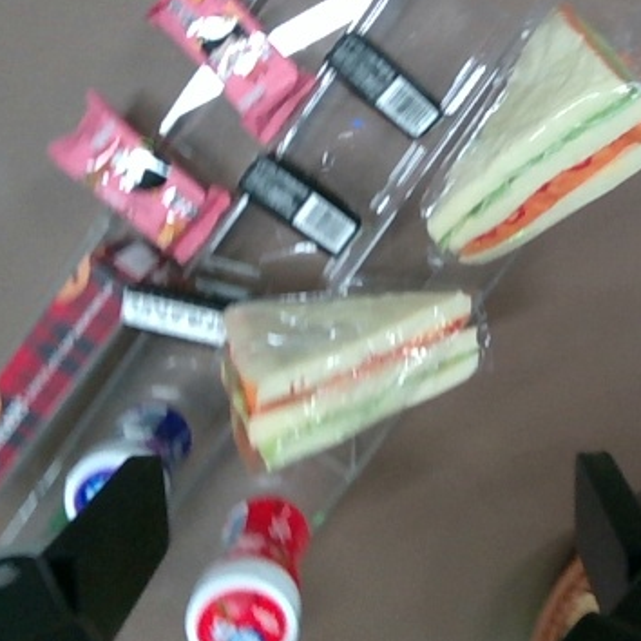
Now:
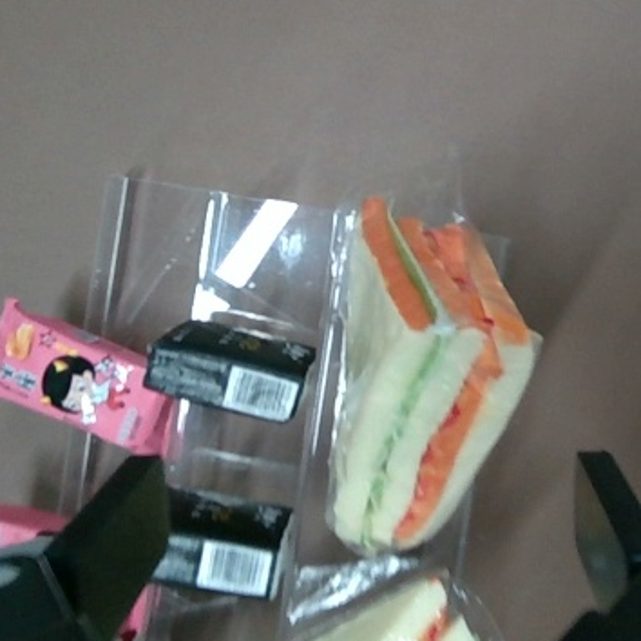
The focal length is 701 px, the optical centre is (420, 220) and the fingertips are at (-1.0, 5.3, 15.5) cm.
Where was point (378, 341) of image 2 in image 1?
[575, 83]
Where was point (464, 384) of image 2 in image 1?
[611, 143]
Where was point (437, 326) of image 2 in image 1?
[636, 83]
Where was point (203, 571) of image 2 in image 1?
[301, 215]
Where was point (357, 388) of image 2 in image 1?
[536, 110]
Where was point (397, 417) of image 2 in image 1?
[558, 141]
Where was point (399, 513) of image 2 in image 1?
[486, 228]
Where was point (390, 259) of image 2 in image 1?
[591, 40]
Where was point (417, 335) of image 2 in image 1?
[621, 83]
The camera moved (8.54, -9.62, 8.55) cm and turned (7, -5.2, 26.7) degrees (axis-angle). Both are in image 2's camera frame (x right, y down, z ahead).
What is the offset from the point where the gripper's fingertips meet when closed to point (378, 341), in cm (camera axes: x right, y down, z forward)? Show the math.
Same point in image 1: (575, 83)
Lens distortion: small
Without the rotation = (575, 83) rotated by (-7, 5.2, -26.7) degrees = (578, 96)
Shift in y = 96 - 341 = -245 px
Pixels from centre = 96 - 220 = -124 px
Depth = (focal length * move down - pixels from centre * move ahead) / shift = (701 * (-9.62) - (-124) * 8.55) / (-245) = (-6743.62 - (-1060.2)) / (-245) = -5683.42 / (-245) = 23.2 cm
Right of the camera = (x - centre x) * depth / focal length = (378 - 420) * 23.2 / 701 = -1.4 cm
Down from the camera = (y - centre y) * depth / focal length = (341 - 220) * 23.2 / 701 = 4.0 cm
From the fingertips = (right, down, depth) - fingertips = (-1.4, 4.0, 23.2) - (-1.0, 5.3, 15.5) = (-0.4, -1.3, 7.7) cm
Between the fingers? no
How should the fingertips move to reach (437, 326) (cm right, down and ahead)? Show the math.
Same point in image 1: (636, 83)
Lens distortion: small
Without the rotation = (636, 83) rotated by (-7, 5.2, -26.7) degrees = (633, 68)
Shift in y = 68 - 326 = -258 px
Pixels from centre = 68 - 220 = -152 px
Depth = (focal length * move down - pixels from centre * move ahead) / shift = (701 * (-9.62) - (-152) * 8.55) / (-258) = (-6743.62 - (-1299.6)) / (-258) = -5444.02 / (-258) = 21.1 cm
Right of the camera = (x - centre x) * depth / focal length = (437 - 420) * 21.1 / 701 = 0.5 cm
Down from the camera = (y - centre y) * depth / focal length = (326 - 220) * 21.1 / 701 = 3.2 cm
From the fingertips = (right, down, depth) - fingertips = (0.5, 3.2, 21.1) - (-1.0, 5.3, 15.5) = (1.5, -2.1, 5.6) cm
Between the fingers? no
